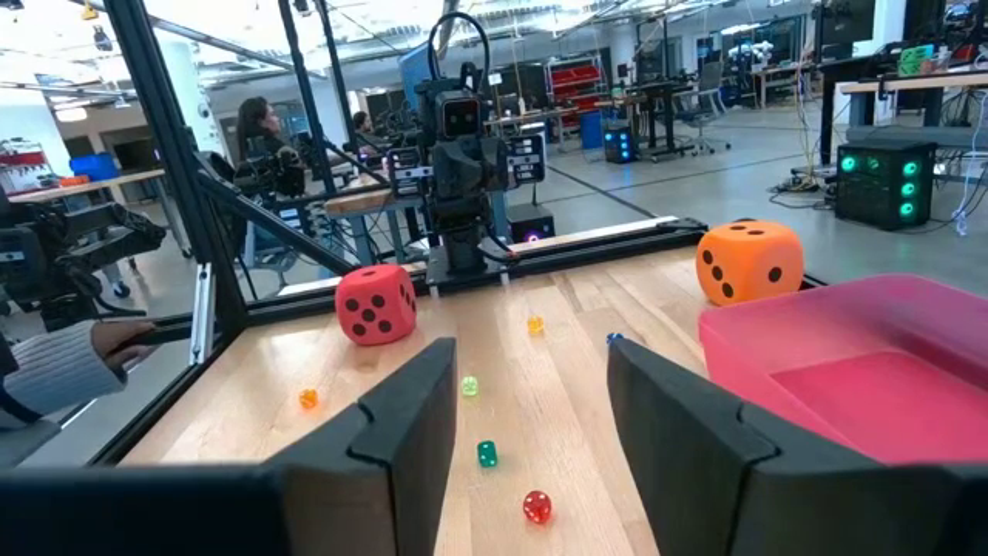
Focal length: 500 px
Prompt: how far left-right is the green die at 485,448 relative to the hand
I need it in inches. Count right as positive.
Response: -0.6

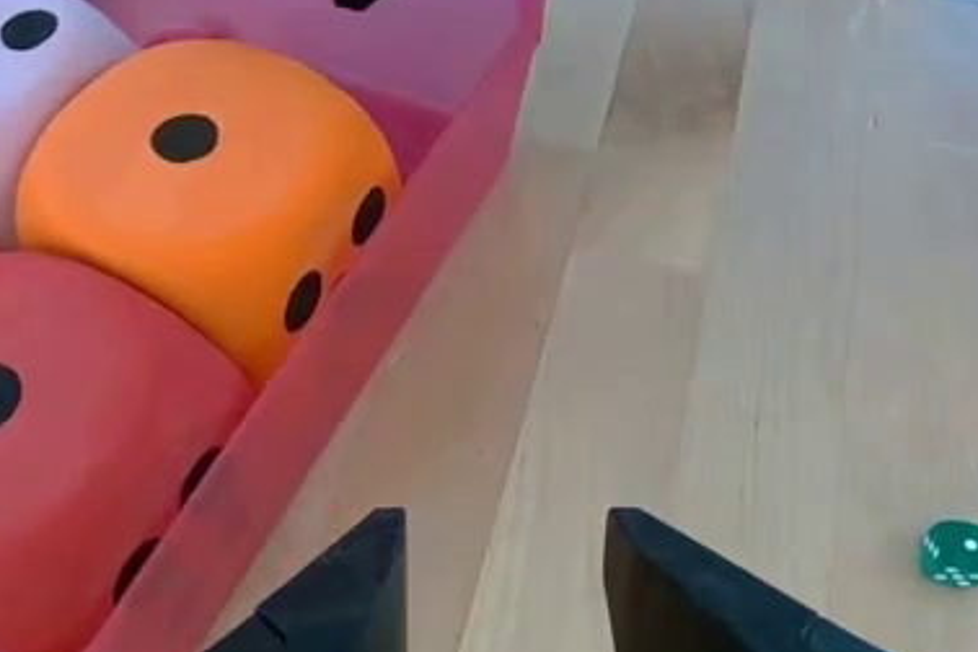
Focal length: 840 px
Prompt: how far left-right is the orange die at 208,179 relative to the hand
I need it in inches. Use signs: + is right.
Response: -2.4

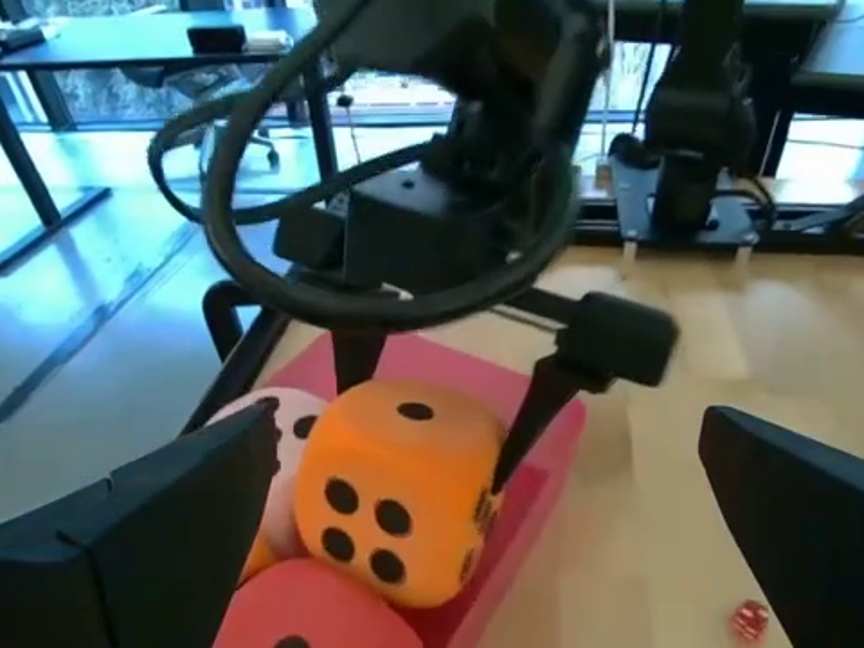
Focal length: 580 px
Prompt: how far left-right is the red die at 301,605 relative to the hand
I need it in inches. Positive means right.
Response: -2.4

